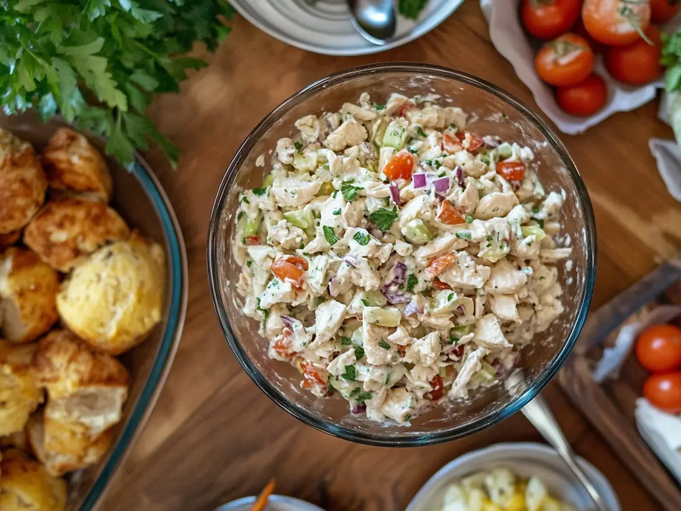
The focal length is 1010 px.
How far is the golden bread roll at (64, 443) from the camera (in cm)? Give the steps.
Opposite edges: (27, 437), (112, 437)
Real span ≈ 5.8 cm
Span in pixels = 112 − 27 = 85 px
Depth = focal length × real span ÷ span in pixels = 1010 × 5.8 ÷ 85 = 68.9 cm
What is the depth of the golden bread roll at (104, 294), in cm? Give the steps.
Opposite edges: (115, 241), (115, 355)
Real span ≈ 7.7 cm
Span in pixels = 355 − 241 = 114 px
Depth = focal length × real span ÷ span in pixels = 1010 × 7.7 ÷ 114 = 68.2 cm
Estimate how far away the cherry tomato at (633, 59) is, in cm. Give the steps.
Opposite edges: (648, 25), (648, 83)
Real span ≈ 4.2 cm
Span in pixels = 83 − 25 = 58 px
Depth = focal length × real span ÷ span in pixels = 1010 × 4.2 ÷ 58 = 73.1 cm
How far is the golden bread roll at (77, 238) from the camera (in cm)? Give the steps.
Opposite edges: (31, 250), (110, 207)
Real span ≈ 6.1 cm
Span in pixels = √((110 − 31)² + (250 − 207)²) = 90 px
Depth = focal length × real span ÷ span in pixels = 1010 × 6.1 ÷ 90 = 68.5 cm
